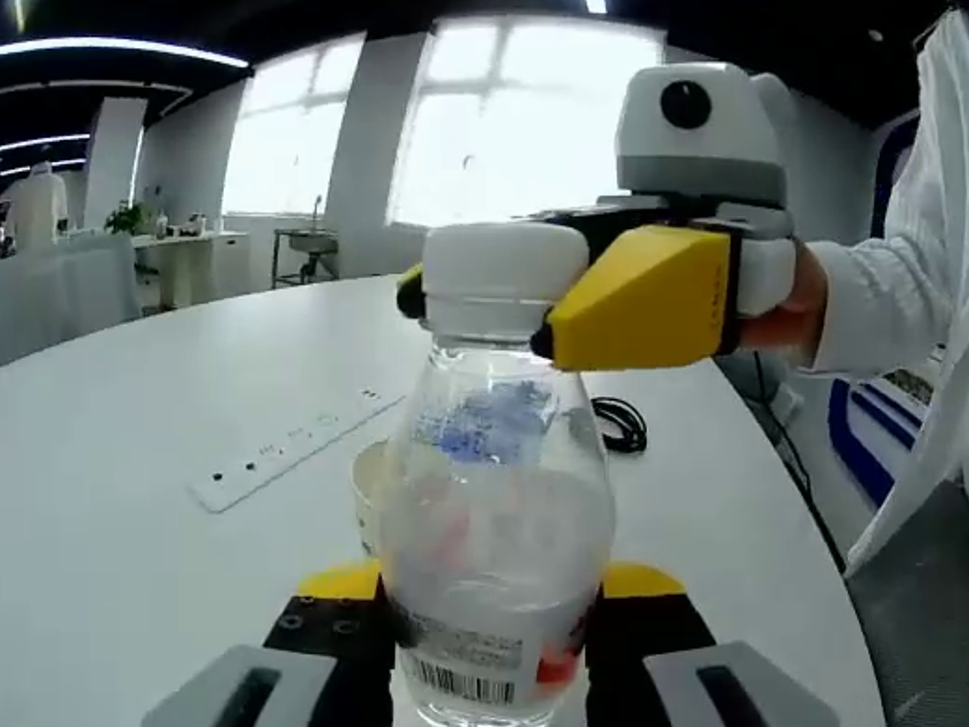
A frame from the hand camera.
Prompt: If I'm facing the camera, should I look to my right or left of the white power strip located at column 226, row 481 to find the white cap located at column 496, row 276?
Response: left

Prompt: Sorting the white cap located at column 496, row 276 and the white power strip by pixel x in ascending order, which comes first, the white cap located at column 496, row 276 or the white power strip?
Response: the white power strip

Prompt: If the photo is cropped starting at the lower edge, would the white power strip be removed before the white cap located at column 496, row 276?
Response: yes

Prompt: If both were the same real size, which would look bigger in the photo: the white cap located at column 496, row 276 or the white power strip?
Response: the white cap

